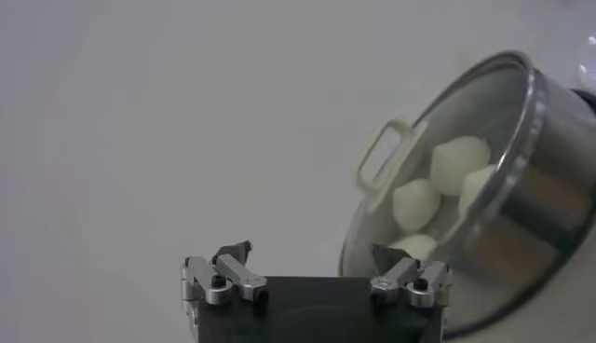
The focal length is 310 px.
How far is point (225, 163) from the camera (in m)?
0.680
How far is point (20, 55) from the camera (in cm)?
66.8
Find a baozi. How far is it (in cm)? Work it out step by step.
Pixel: (455, 158)
Endpoints: (433, 185), (479, 138)
Span in pixels = sqrt((479 - 433)^2 + (185 - 138)^2) = 66 px
Actual span: about 8.5 cm
Distance = focal length * actual span / span in pixels = 310 * 8.5 / 66 = 39.9 cm
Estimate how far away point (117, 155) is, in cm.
67.1
